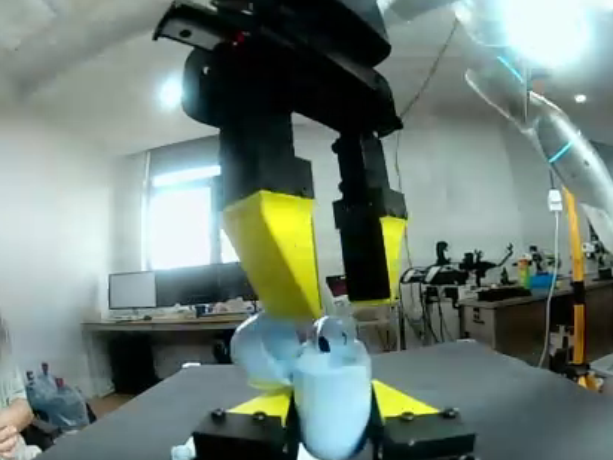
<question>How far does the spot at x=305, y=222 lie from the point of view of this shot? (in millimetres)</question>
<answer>about 91 millimetres</answer>
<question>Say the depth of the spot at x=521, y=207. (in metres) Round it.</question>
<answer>about 2.59 metres</answer>
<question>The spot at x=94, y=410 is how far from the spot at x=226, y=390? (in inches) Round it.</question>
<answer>about 92 inches</answer>
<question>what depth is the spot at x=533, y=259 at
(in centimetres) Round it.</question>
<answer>about 201 centimetres</answer>
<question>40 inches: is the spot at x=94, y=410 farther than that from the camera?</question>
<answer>yep</answer>
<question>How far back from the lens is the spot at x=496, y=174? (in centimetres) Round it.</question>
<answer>about 269 centimetres</answer>
